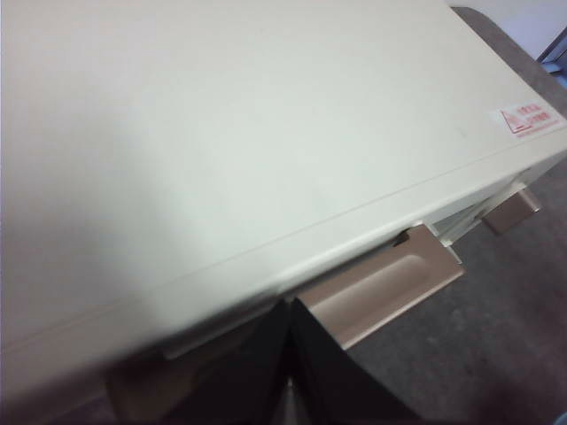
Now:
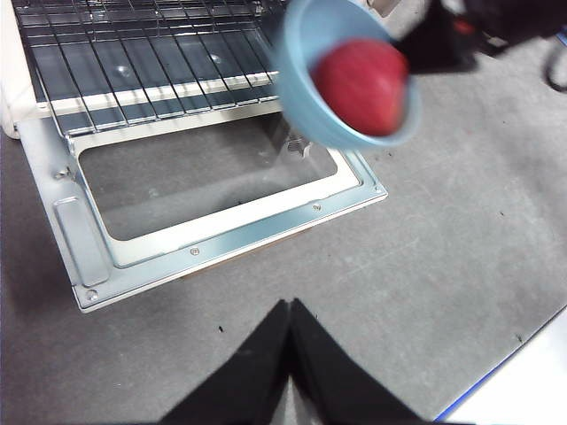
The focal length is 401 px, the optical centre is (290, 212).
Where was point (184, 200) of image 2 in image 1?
out of view
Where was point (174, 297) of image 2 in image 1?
out of view
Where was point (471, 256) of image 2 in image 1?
out of view
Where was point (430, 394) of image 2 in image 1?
out of view
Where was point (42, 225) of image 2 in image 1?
out of view
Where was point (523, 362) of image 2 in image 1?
out of view
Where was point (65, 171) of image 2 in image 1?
out of view
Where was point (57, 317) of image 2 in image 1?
out of view
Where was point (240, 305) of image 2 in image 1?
out of view
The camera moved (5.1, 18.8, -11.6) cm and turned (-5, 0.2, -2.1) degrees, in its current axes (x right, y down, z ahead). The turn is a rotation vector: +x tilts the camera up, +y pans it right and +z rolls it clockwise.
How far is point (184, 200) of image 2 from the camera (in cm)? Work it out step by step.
Match in image 1: out of view, so can't triangulate
Depth ~ 38.2 cm
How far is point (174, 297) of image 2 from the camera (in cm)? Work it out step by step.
Match in image 1: out of view, so can't triangulate
Depth ~ 33.5 cm
